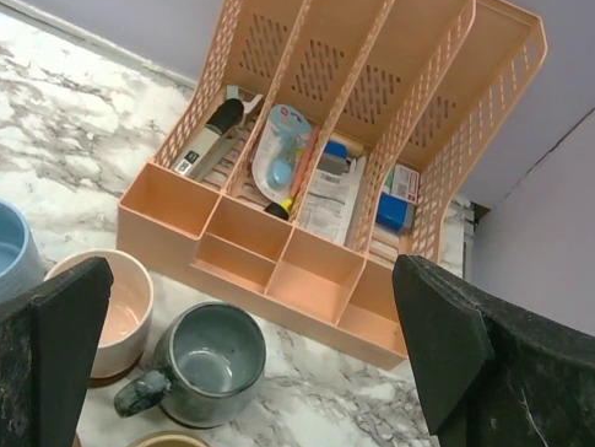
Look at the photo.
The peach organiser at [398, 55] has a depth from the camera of 60.0 cm.
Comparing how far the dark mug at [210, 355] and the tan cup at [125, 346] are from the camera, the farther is the dark mug.
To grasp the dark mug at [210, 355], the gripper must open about 8.8 cm.
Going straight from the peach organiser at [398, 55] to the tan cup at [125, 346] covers 45.8 cm.
